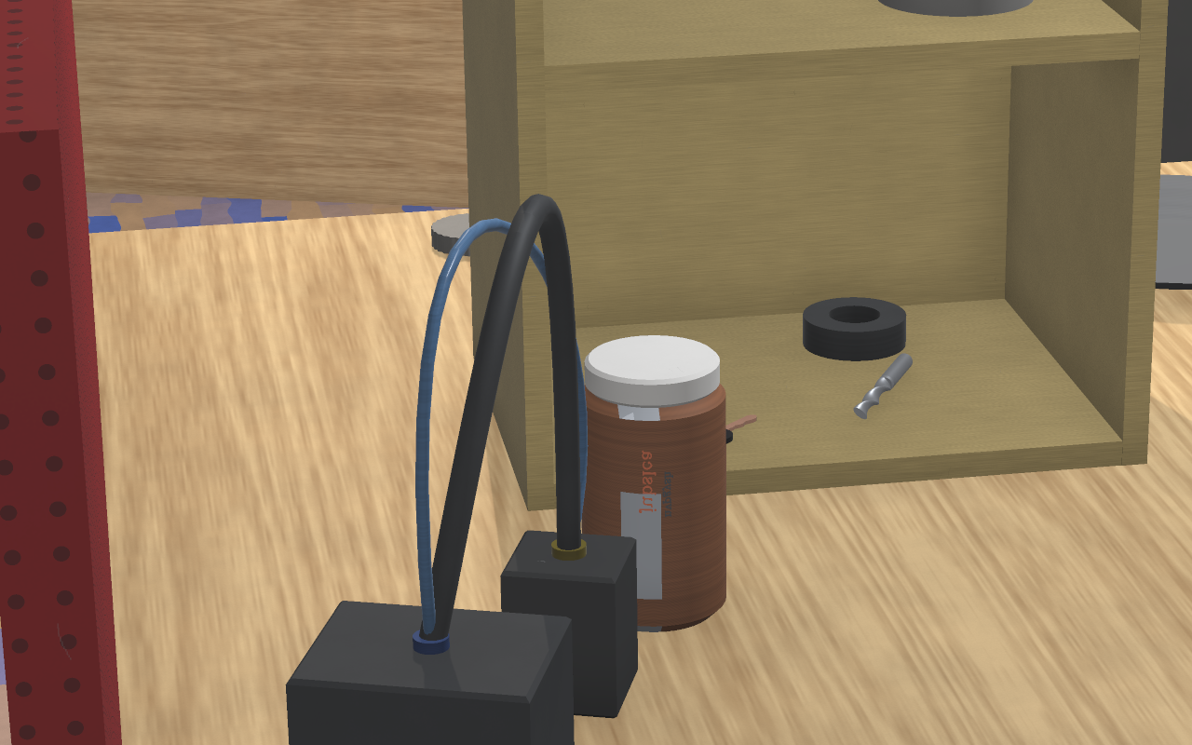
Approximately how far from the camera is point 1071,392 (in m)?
1.964

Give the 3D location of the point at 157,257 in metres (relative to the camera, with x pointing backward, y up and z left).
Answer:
(-2.274, 0.079, 0.301)

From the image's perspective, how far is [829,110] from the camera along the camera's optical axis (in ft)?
6.754

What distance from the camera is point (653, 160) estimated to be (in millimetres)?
2052

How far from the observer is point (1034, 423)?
75.53 inches

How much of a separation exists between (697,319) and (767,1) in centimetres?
27.9

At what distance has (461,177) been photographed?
4495 millimetres

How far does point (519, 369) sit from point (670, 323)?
0.868 feet

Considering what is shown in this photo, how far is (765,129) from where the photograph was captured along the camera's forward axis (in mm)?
2056

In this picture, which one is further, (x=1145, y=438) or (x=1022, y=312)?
(x=1022, y=312)

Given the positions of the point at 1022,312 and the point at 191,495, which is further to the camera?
the point at 1022,312

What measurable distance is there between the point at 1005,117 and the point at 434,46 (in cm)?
242.1

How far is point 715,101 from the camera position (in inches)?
80.51

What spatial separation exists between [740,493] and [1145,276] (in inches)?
10.15

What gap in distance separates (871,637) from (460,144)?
284.6cm

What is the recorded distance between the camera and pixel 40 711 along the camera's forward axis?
2.334 feet

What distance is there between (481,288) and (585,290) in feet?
0.315

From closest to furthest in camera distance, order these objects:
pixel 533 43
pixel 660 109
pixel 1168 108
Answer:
pixel 533 43 → pixel 660 109 → pixel 1168 108

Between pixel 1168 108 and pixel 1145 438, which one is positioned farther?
pixel 1168 108

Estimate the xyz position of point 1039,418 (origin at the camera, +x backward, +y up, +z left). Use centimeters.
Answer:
(-192.5, -2.7, -25.8)

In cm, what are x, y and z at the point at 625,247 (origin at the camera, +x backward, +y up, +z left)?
(-206.9, 7.8, -1.8)

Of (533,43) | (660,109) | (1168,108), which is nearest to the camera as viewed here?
(533,43)

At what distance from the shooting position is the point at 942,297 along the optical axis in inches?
83.25
